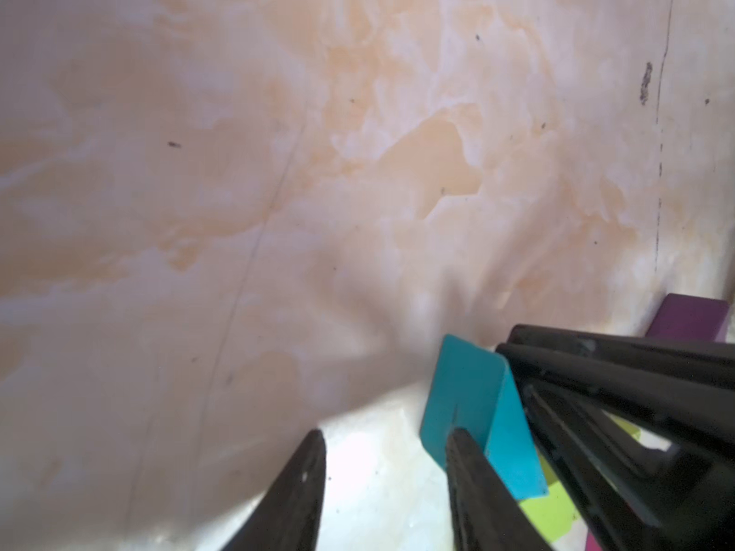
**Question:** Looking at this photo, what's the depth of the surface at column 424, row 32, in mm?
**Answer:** 98 mm.

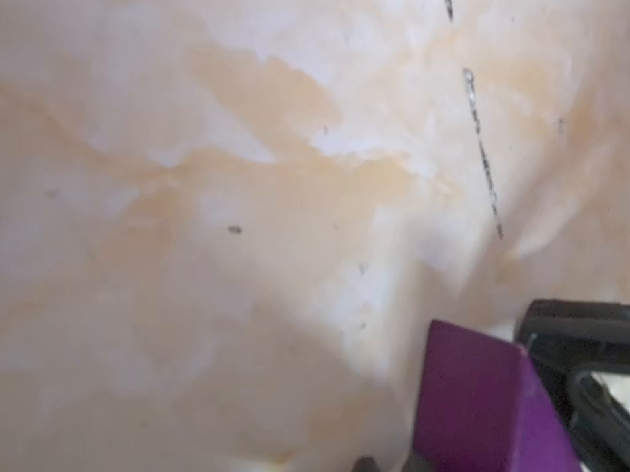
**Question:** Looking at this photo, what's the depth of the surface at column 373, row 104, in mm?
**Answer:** 96 mm.

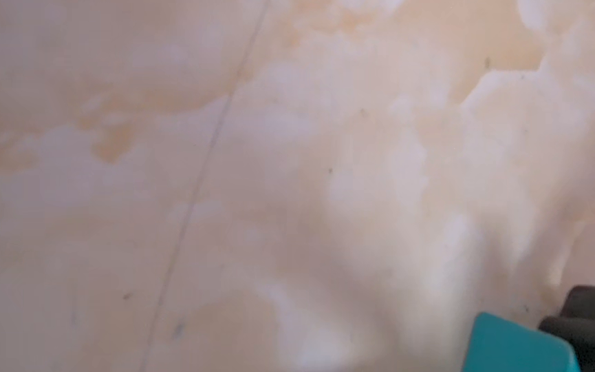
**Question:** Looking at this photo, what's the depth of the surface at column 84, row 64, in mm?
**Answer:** 84 mm.

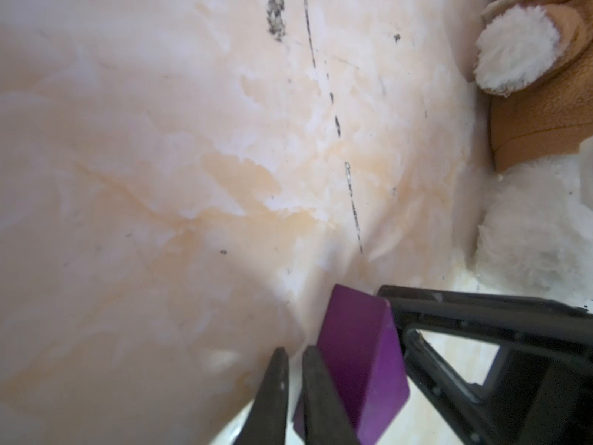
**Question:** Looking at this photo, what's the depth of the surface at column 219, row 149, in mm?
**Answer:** 82 mm.

